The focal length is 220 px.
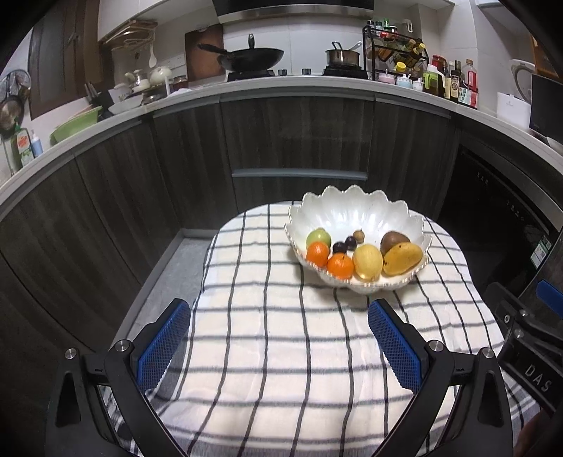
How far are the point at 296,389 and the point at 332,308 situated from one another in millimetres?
144

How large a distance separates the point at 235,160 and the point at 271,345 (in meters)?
0.792

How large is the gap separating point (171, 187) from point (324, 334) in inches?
40.45

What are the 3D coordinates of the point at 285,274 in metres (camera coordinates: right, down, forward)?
(0.011, 0.065, 0.391)

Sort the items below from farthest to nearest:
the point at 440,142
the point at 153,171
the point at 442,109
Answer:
the point at 153,171 → the point at 440,142 → the point at 442,109

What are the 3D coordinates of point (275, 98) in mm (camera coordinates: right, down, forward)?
(-14, -522, 684)

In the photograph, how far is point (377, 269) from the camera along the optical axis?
332 millimetres

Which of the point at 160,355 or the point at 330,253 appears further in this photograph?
the point at 330,253

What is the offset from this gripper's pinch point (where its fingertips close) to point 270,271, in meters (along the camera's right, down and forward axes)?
(-0.016, 0.025, 0.269)

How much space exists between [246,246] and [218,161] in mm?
595

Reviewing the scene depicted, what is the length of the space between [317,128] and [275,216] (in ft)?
1.477

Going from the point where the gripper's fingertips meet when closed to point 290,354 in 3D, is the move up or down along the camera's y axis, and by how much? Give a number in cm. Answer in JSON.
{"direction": "down", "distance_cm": 12.8}

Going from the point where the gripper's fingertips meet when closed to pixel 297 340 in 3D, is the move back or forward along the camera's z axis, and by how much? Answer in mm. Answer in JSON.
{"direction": "forward", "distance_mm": 161}

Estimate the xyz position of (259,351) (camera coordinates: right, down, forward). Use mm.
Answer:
(-28, 161, 280)

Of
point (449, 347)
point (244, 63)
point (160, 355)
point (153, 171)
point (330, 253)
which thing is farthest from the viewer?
point (153, 171)

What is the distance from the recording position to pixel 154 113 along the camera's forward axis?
741 millimetres

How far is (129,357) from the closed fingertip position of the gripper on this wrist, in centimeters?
9.2

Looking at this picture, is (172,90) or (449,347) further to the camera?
(172,90)

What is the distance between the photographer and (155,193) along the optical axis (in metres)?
0.921

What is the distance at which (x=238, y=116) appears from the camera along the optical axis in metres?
0.747

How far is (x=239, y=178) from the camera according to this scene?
3.051ft

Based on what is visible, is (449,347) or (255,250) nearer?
(449,347)

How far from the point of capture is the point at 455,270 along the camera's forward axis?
1.153 feet

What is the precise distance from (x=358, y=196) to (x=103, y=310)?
37.72 inches

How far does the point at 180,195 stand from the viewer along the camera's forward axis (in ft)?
3.386

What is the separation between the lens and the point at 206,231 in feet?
3.854

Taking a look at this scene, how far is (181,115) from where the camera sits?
74.9cm
